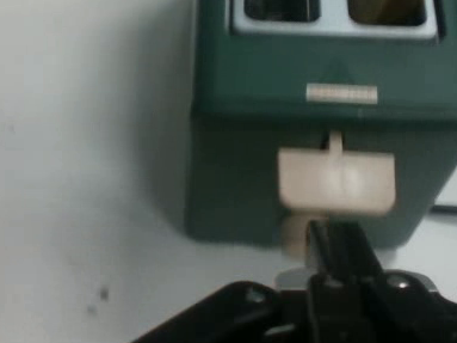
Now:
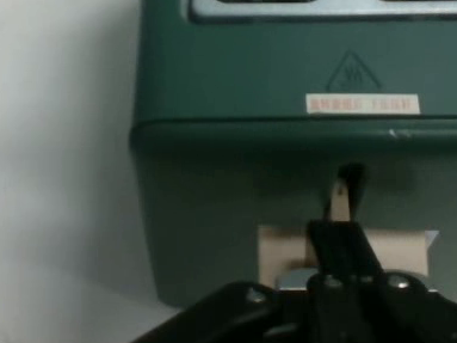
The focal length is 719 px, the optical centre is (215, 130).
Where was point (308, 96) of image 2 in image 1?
[308, 84]
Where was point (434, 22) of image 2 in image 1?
[391, 42]
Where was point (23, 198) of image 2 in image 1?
[79, 155]
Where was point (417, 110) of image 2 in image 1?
[376, 98]
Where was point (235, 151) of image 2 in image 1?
[258, 120]
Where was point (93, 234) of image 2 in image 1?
[133, 184]
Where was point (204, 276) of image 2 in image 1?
[222, 213]
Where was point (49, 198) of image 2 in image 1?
[99, 156]
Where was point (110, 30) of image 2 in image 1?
[146, 26]
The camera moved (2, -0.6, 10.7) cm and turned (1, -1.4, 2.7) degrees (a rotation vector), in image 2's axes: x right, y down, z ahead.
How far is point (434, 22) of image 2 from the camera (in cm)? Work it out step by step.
In image 1: (391, 42)
Lens distortion: small
With the camera's turn undone = (391, 42) rotated by (-1, 1.4, -2.7) degrees = (405, 46)
Disparity in x = 405 - 434 = -29 px
Pixels from centre = 405 - 215 = 190 px
Depth = (focal length · move right - pixels from centre · move ahead) / disparity = (719 · 2 - 190 · 10.7) / (-29) = (1438 - 2033) / (-29) = -595 / (-29) = 20.5 cm
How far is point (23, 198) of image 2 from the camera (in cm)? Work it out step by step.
In image 1: (79, 155)
Lens distortion: small
With the camera's turn undone = (79, 155) rotated by (-1, 1.4, -2.7) degrees = (99, 173)
Disparity in x = 99 - 23 = 76 px
Pixels from centre = 99 - 215 = -116 px
Depth = (focal length · move right - pixels from centre · move ahead) / disparity = (719 · 2 - (-116) · 10.7) / 76 = (1438 - (-1241.2)) / 76 = 2679.2 / 76 = 35.3 cm
